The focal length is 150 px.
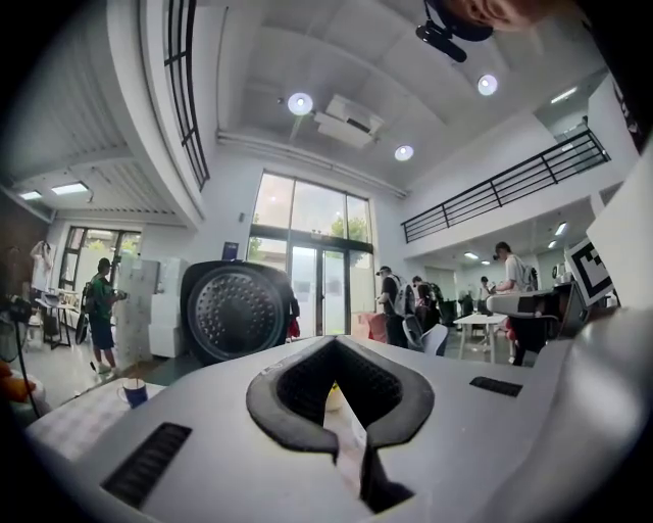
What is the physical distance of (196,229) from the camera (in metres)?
2.45

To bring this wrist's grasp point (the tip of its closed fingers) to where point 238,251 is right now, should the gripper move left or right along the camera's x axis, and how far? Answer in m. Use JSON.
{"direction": "left", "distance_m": 1.878}

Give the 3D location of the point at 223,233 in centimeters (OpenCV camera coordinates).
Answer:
(-218.8, -55.6, 276.0)

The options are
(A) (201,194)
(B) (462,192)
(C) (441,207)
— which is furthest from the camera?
(C) (441,207)

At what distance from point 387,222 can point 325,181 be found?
235.7cm

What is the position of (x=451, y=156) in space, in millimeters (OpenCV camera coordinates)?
(3638, -3155, 3457)

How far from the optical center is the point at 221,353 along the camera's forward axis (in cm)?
27.9

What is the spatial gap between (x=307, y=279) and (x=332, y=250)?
103.5 centimetres

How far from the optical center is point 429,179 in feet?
13.93

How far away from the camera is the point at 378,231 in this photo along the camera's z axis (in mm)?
4628

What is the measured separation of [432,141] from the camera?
12.508 feet

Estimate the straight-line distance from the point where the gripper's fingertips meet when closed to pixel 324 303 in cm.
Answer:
373.2

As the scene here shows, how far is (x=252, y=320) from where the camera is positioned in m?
0.32

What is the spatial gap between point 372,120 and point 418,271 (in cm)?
482.5

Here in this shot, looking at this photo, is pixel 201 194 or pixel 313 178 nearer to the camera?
pixel 201 194

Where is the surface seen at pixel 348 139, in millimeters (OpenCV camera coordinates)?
(446, -3195, 3454)

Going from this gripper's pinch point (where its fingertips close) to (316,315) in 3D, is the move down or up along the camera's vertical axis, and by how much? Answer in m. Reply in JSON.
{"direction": "down", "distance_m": 1.240}

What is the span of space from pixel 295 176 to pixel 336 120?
1819mm

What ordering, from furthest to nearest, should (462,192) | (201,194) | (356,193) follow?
(356,193)
(462,192)
(201,194)

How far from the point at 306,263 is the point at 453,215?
163.76 inches

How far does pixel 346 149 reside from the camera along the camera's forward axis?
13.990 feet

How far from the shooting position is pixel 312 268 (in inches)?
148.40

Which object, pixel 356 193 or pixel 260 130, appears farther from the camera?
pixel 356 193

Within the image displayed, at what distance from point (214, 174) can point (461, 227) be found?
6.19 m

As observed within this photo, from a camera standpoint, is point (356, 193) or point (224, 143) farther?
point (356, 193)

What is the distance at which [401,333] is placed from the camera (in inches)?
77.89

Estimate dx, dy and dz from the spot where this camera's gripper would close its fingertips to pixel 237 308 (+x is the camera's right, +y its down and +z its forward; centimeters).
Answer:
(-22.4, 5.8, 20.5)
